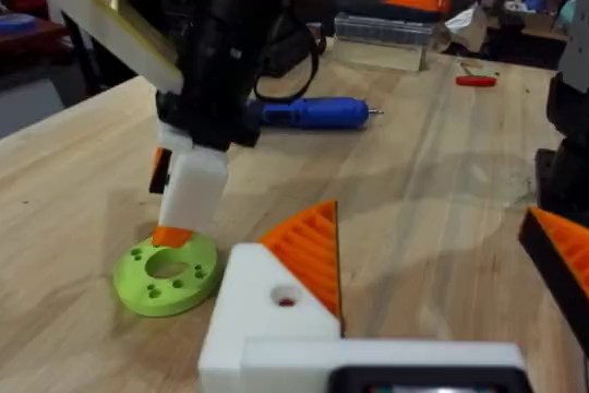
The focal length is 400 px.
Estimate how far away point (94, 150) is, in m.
0.534
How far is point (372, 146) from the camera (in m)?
0.572
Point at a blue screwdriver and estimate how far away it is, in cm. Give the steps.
Pixel: (326, 112)
Edge pixels: (315, 98), (315, 128)
Span in the image = 128 - 98 = 30 px
Physical span ≈ 4.2 cm
Distance = focal length × physical span / span in the image = 400 × 4.2 / 30 = 56.0 cm
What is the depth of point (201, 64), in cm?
27.9
